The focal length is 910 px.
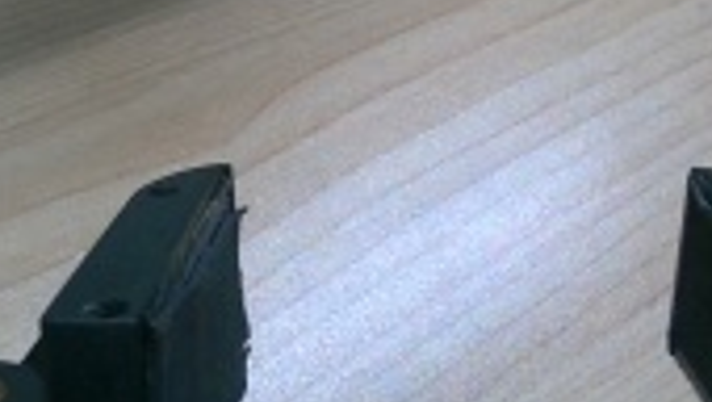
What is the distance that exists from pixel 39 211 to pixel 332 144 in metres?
0.06

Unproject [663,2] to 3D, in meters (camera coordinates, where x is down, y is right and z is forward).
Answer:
(-0.047, 0.073, 0.215)

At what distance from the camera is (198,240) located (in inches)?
3.71

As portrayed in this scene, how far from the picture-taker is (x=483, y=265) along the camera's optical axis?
0.17 meters

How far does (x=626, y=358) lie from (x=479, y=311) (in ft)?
0.09

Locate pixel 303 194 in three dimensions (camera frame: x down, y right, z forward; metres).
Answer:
(-0.001, -0.010, 0.172)

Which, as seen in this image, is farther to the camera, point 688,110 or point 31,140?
point 688,110

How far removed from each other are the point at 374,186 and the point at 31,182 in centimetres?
6.2

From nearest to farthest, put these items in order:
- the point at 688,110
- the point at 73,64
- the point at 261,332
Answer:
the point at 261,332 < the point at 73,64 < the point at 688,110

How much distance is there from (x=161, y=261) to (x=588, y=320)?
103 mm

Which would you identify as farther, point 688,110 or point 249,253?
point 688,110

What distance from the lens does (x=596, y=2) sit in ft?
0.69

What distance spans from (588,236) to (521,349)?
0.03 m

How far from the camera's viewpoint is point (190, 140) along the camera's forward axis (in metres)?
0.17

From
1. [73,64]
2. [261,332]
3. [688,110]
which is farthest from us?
[688,110]

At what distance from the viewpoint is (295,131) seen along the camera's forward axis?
178mm

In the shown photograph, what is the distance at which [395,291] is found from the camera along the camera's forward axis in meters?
0.16

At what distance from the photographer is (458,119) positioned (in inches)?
7.35

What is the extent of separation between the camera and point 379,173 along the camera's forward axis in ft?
0.58

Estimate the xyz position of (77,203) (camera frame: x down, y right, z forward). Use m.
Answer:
(0.001, -0.049, 0.163)

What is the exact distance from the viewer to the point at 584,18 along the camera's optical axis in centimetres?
20.8

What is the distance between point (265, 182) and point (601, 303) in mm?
67
